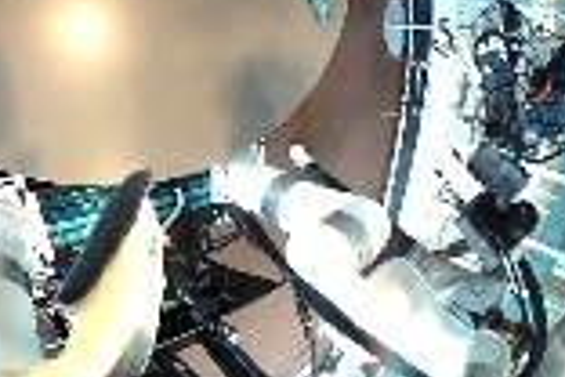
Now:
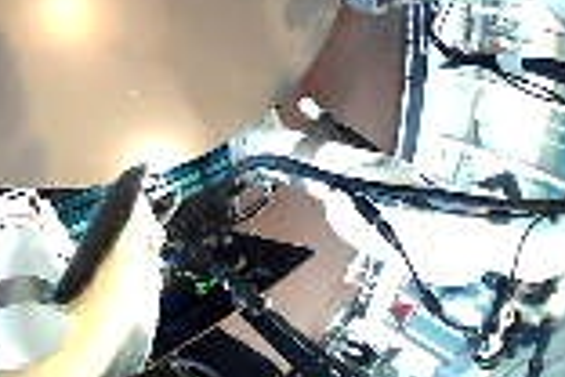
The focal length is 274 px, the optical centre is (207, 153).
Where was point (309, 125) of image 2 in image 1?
[293, 168]
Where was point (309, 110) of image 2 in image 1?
[297, 157]
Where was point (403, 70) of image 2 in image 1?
[397, 129]
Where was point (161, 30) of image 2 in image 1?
[162, 58]
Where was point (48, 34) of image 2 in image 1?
[64, 44]
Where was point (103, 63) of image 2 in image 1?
[107, 78]
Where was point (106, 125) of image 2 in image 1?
[100, 133]
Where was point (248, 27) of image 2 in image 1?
[241, 66]
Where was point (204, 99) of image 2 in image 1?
[192, 125]
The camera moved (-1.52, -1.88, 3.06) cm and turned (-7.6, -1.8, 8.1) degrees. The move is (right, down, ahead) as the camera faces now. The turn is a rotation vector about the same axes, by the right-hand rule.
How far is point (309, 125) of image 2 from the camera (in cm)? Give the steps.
Same point in image 1: (293, 168)
Lens distortion: small
Corrected for the turn = (293, 168) rotated by (7.6, 1.8, -8.1) degrees = (302, 119)
Parallax in x = 302 − 309 = -7 px, too small to triangulate
Depth by eye ≈ 177.3 cm
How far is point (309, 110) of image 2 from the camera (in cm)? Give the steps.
Same point in image 1: (297, 157)
Lens distortion: small
Corrected for the turn = (297, 157) rotated by (7.6, 1.8, -8.1) degrees = (305, 107)
Parallax in x = 305 − 309 = -4 px, too small to triangulate
Depth by eye ≈ 163.0 cm
